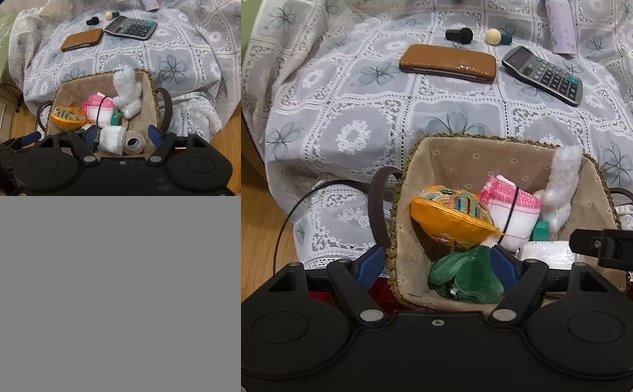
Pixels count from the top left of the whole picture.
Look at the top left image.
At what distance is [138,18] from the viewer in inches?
13.40

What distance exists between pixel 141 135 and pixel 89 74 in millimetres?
184

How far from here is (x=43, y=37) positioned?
1.413ft

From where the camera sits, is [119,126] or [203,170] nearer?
[203,170]

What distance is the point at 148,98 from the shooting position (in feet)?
0.734

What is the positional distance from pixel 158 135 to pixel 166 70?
171 millimetres

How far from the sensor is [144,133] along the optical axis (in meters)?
0.224

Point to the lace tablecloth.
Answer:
[173,50]

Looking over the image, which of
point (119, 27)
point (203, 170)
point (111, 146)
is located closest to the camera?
point (203, 170)

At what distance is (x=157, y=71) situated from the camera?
0.231 meters

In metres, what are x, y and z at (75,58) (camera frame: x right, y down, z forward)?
(-0.140, -0.120, 0.292)

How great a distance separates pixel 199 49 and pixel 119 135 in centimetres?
27.6

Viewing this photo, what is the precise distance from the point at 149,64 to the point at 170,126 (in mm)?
141

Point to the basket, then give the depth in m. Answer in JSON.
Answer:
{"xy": [152, 84], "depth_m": 0.213}

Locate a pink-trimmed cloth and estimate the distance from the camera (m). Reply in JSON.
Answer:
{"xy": [104, 105], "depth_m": 0.246}

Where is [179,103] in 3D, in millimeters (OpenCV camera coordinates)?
(132, 9, 242)

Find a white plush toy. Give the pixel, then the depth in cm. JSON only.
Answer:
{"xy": [128, 92], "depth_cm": 23.1}

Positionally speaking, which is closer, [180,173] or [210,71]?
[180,173]

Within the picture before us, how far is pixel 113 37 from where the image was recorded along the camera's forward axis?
301 millimetres

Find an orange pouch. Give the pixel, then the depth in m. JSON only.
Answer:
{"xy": [67, 119], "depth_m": 0.197}

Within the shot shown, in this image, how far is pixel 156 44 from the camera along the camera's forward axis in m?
0.250

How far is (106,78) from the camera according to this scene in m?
0.248
